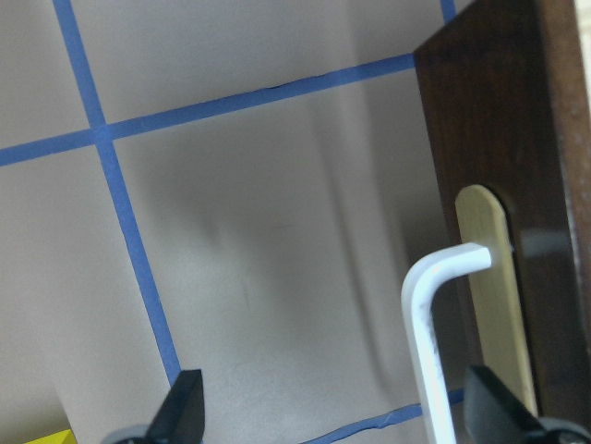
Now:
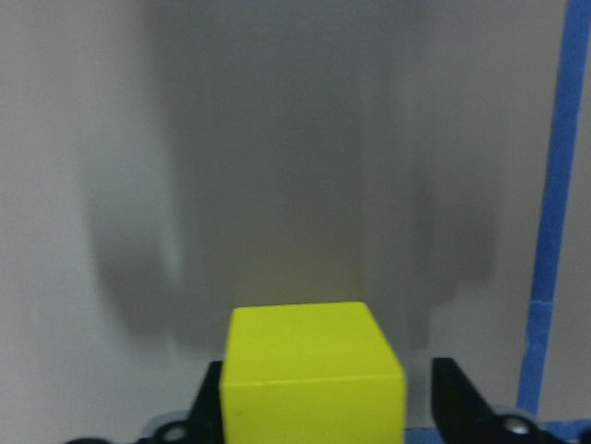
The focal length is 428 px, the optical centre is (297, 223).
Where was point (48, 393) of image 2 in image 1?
out of view
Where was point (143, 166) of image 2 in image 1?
out of view
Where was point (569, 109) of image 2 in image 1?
[154, 296]
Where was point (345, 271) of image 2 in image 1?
[59, 414]
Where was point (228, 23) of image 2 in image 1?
out of view
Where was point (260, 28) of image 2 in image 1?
out of view
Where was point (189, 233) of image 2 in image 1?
out of view
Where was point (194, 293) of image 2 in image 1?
out of view
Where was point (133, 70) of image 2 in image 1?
out of view
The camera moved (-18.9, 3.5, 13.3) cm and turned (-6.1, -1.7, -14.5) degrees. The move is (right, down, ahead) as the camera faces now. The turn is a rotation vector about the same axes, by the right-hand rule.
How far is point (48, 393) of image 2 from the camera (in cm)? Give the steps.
Same point in image 1: out of view, so can't triangulate
Depth ≈ 16.3 cm
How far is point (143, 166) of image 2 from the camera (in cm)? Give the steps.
Same point in image 1: out of view, so can't triangulate
Depth ≈ 14.7 cm
